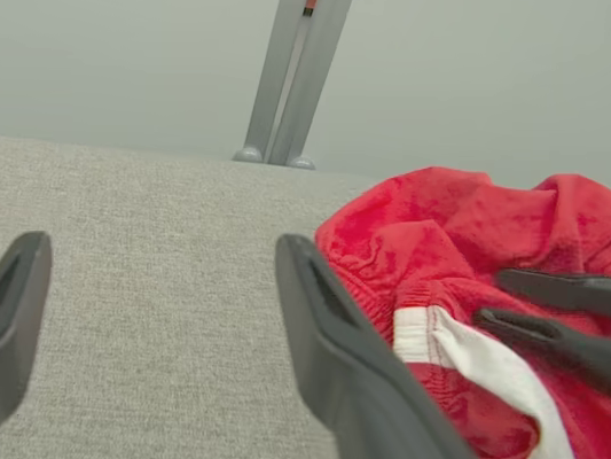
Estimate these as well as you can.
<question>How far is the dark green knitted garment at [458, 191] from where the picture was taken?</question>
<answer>I can't see the dark green knitted garment here.</answer>
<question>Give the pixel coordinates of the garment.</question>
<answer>[502, 228]</answer>
